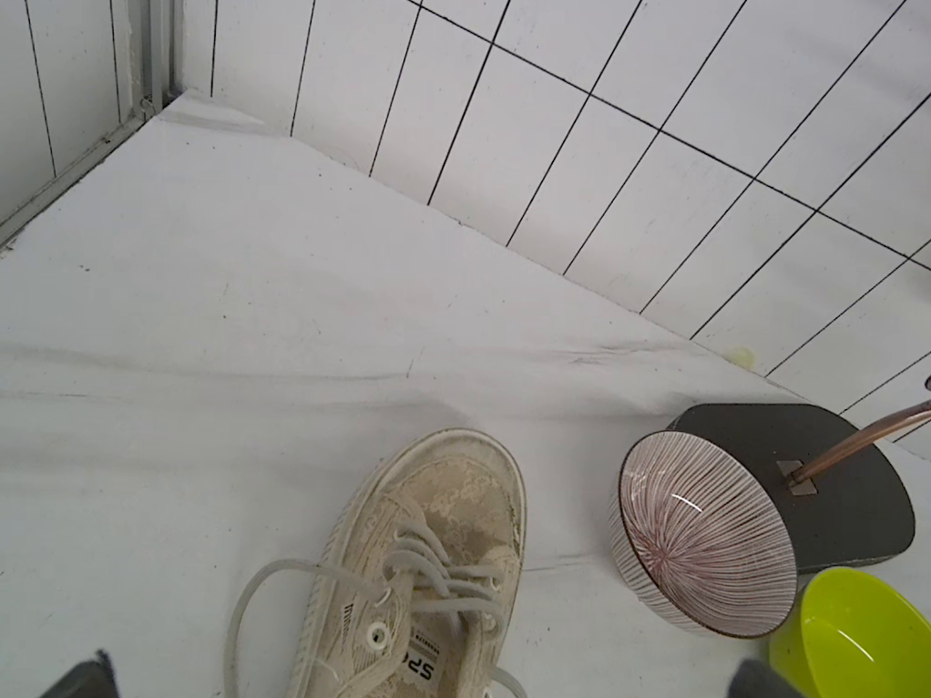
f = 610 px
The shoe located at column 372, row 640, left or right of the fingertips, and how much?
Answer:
Maybe 1.0 cm to the left.
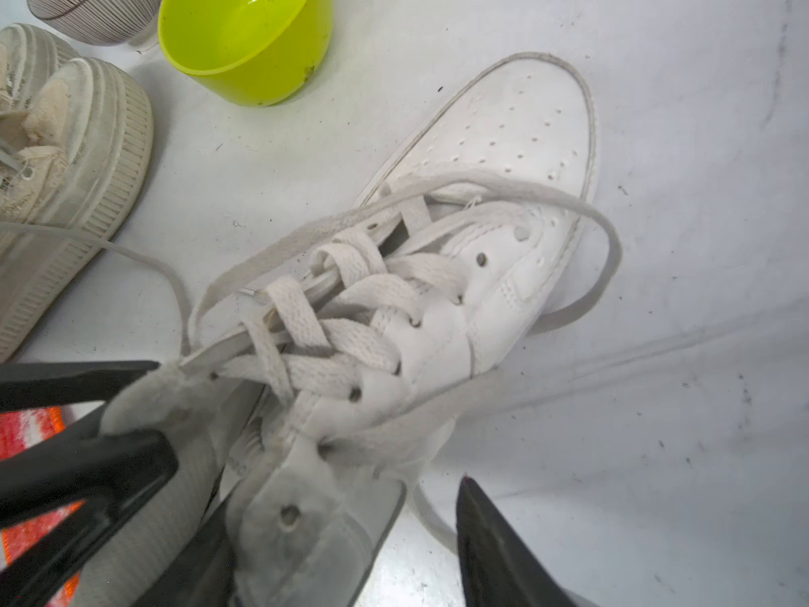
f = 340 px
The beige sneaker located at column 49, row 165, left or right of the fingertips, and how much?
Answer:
Maybe 20.7 cm to the left.
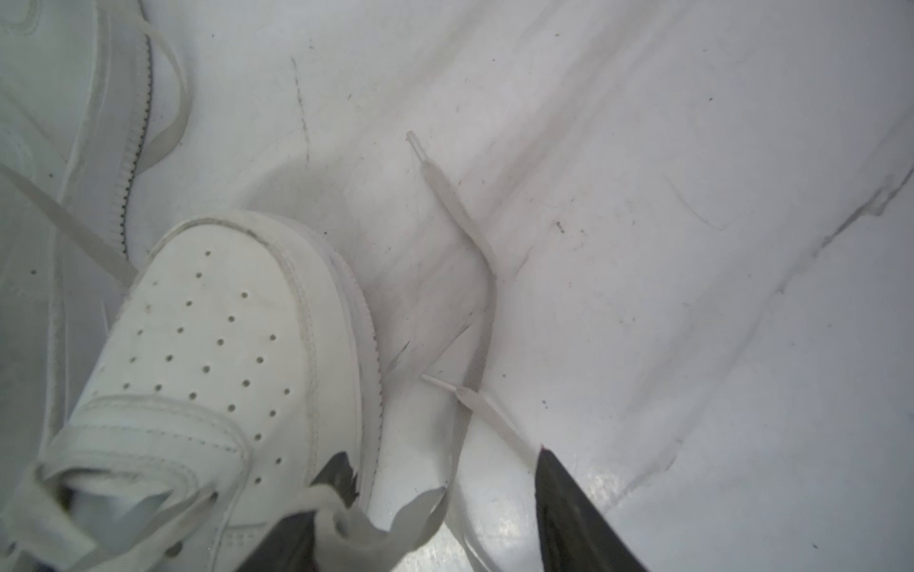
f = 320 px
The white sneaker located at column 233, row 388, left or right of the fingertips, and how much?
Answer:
Maybe 6.8 cm to the left.
